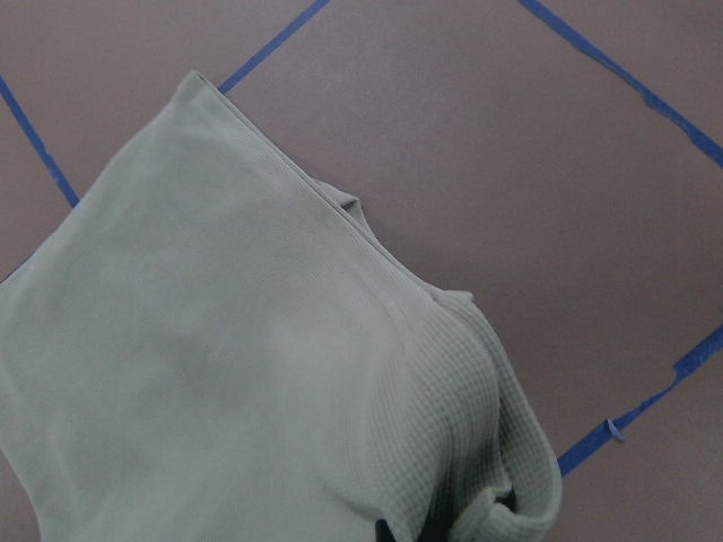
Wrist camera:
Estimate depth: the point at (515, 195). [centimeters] 37.0 cm.
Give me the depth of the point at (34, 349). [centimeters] 41.0 cm, roughly.
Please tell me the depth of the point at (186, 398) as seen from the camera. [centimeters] I'd say 36.5 cm.
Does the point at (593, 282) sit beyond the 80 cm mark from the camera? no
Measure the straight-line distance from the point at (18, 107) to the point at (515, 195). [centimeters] Best guess: 48.3 cm.
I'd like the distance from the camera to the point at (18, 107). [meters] The depth is 0.514 m.
